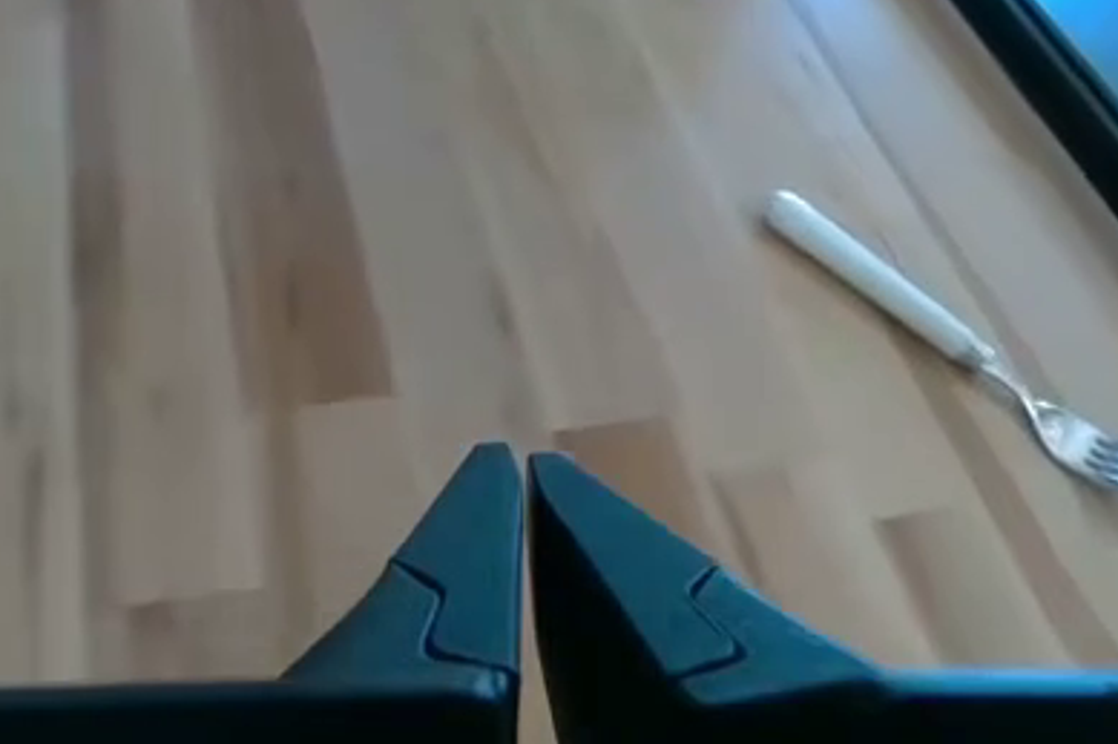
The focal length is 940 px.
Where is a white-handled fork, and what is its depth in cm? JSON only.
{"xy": [1116, 463], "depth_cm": 30.9}
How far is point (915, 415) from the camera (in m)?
0.306
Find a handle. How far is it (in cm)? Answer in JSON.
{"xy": [817, 236], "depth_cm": 33.5}
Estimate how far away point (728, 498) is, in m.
0.275
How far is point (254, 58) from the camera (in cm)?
33.8
